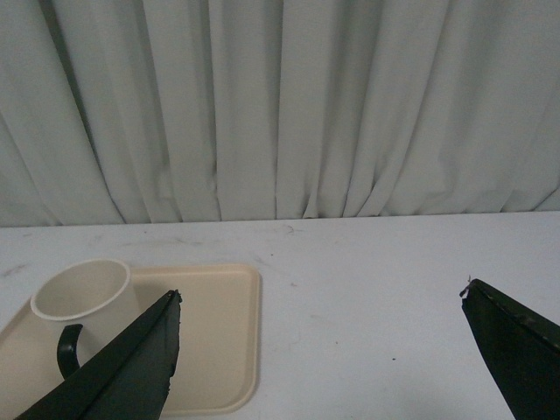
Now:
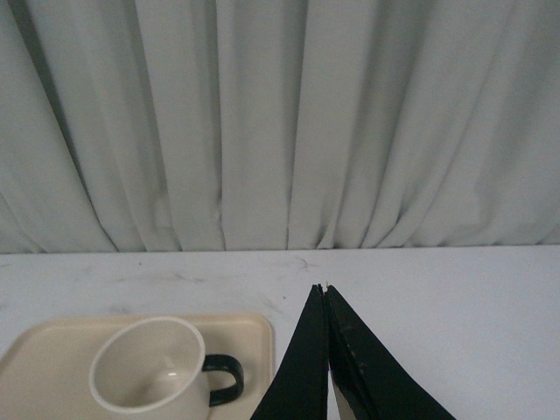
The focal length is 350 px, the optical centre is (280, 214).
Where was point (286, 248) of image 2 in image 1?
[275, 217]
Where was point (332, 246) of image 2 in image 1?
[317, 215]
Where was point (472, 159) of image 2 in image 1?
[433, 131]
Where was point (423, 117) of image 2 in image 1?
[386, 93]
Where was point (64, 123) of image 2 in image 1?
[81, 105]
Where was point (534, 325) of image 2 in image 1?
[488, 273]
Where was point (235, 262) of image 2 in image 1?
[230, 229]
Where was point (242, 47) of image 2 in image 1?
[231, 35]
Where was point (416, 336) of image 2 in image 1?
[385, 282]
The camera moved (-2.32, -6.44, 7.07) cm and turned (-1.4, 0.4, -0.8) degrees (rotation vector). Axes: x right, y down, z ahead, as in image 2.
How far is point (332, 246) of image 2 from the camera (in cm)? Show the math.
Match in image 1: (317, 215)
Lens distortion: small
Without the rotation = (317, 215) rotated by (1.4, -0.4, 0.8) degrees = (315, 207)
Parallax in y = 207 − 246 = -39 px
Pixels from centre = 207 − 214 = -7 px
Depth = (focal length × move down − pixels from centre × move ahead) / parallax = (350 × (-6.44) − (-7) × 7.07) / (-39) = (-2254 − (-49.49)) / (-39) = -2204.51 / (-39) = 56.5 cm
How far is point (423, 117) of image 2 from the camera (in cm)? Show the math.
Match in image 1: (386, 93)
Lens distortion: small
Without the rotation = (386, 93) rotated by (1.4, -0.4, 0.8) degrees = (386, 85)
Parallax in x = 386 − 423 = -37 px
Pixels from centre = 386 − 280 = 106 px
Depth = (focal length × move right − pixels from centre × move ahead) / parallax = (350 × (-2.32) − 106 × 7.07) / (-37) = (-812 − 749.42) / (-37) = -1561.42 / (-37) = 42.2 cm
